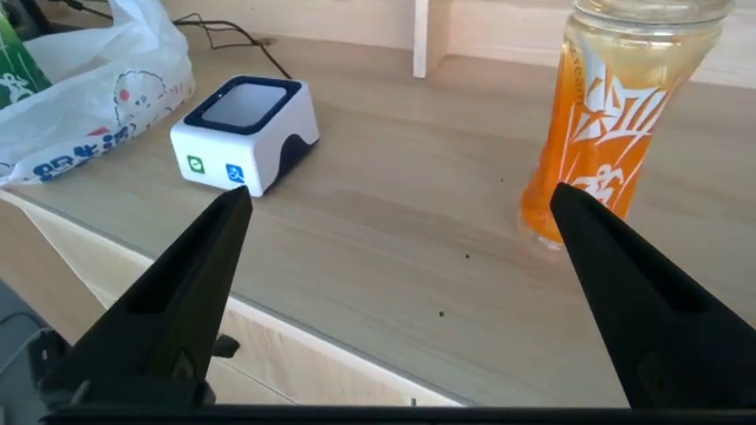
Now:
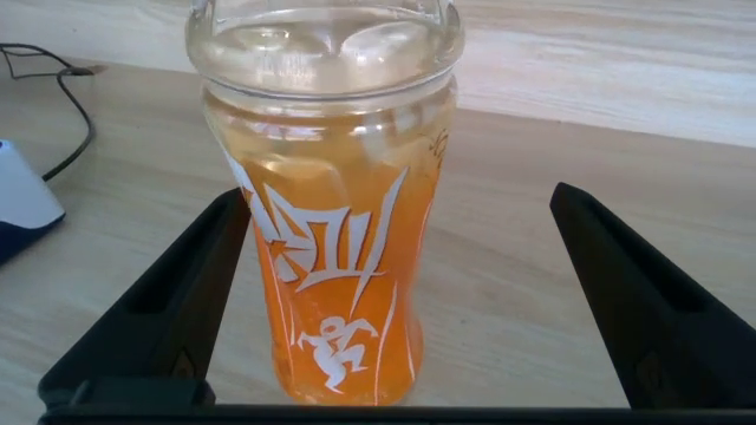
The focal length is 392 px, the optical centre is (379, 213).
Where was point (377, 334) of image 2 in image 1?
[622, 182]
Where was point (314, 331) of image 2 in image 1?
[593, 173]
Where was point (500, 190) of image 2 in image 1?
hidden
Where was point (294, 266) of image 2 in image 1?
[602, 127]
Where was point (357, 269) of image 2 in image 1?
[637, 130]
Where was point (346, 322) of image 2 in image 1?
[611, 170]
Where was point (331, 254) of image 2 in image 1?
[627, 120]
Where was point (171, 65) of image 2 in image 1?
[332, 36]
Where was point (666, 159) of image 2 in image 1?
out of view
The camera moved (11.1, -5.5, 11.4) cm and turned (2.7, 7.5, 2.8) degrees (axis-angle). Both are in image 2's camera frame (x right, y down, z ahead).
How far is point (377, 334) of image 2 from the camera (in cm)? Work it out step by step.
Match in image 1: (622, 182)
Lens distortion: small
Corrected for the turn = (622, 182) rotated by (-2.7, -7.5, -2.8) degrees = (554, 192)
Disparity in x = 554 - 377 = 177 px
Pixels from centre = 554 - 379 = 175 px
Depth = (focal length * move right - pixels from centre * move ahead) / disparity = (392 * 11.1 - 175 * 11.4) / 177 = (4351.2 - 1995) / 177 = 2356.2 / 177 = 13.3 cm
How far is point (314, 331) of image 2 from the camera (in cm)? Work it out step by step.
Match in image 1: (593, 173)
Lens distortion: small
Corrected for the turn = (593, 173) rotated by (-2.7, -7.5, -2.8) degrees = (528, 185)
Disparity in x = 528 - 314 = 214 px
Pixels from centre = 528 - 379 = 149 px
Depth = (focal length * move right - pixels from centre * move ahead) / disparity = (392 * 11.1 - 149 * 11.4) / 214 = (4351.2 - 1698.6) / 214 = 2652.6 / 214 = 12.4 cm
